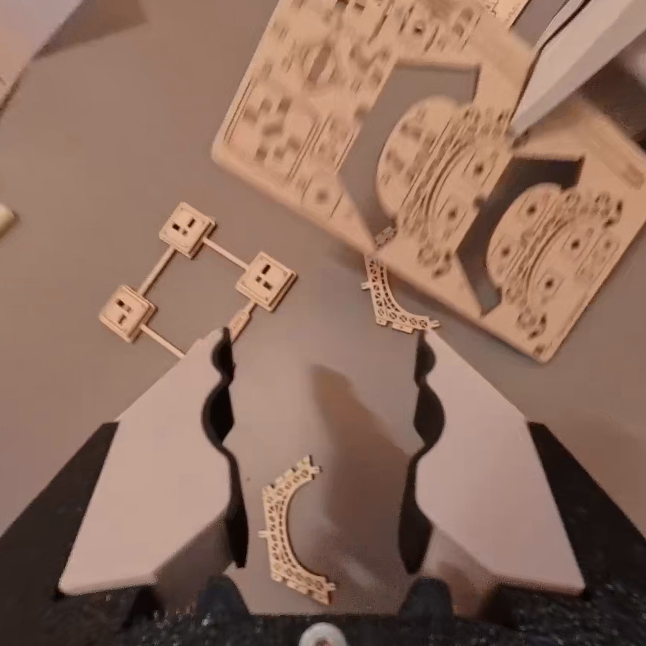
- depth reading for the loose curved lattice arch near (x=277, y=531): 18.8 cm
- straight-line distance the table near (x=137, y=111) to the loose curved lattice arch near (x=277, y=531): 26.6 cm
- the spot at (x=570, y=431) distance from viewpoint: 18.0 cm
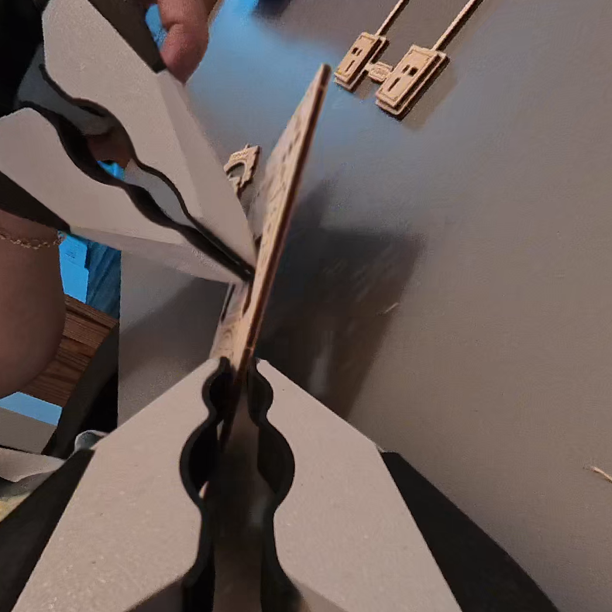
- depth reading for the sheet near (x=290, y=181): 14.9 cm
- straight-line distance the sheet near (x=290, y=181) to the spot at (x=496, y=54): 9.6 cm
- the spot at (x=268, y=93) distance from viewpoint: 38.1 cm
